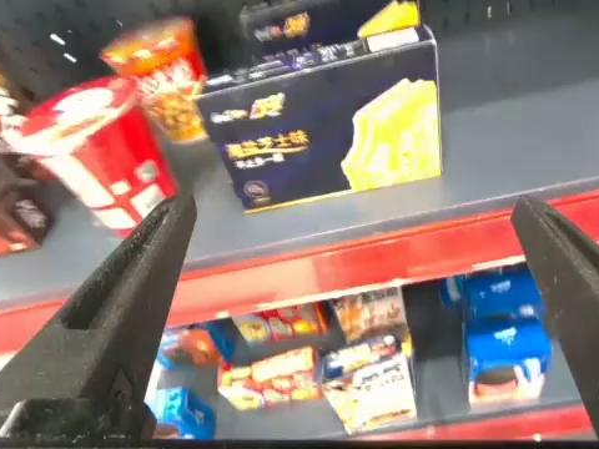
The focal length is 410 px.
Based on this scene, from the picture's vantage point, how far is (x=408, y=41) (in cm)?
25.1

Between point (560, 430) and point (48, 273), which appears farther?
point (560, 430)

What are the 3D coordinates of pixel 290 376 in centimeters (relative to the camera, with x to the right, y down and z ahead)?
(-1.3, 21.6, 58.0)

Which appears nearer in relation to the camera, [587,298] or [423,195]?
[587,298]

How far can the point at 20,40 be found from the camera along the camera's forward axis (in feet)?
1.65

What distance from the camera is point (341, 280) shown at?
1.024ft

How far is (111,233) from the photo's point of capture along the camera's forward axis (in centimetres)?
36.7

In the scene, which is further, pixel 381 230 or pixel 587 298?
pixel 381 230

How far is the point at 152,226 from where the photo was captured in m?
0.11

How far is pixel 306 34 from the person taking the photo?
376mm

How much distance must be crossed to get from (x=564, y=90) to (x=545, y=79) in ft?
0.09

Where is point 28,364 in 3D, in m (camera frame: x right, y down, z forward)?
(-0.047, 0.024, 0.072)

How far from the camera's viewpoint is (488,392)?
0.51 metres

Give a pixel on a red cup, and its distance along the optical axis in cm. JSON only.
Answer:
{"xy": [104, 149], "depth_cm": 29.0}

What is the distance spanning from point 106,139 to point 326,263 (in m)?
0.18

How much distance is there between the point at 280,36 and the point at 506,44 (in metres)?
0.25

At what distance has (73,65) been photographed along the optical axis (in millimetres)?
522

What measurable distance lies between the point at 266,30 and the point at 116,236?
0.23m
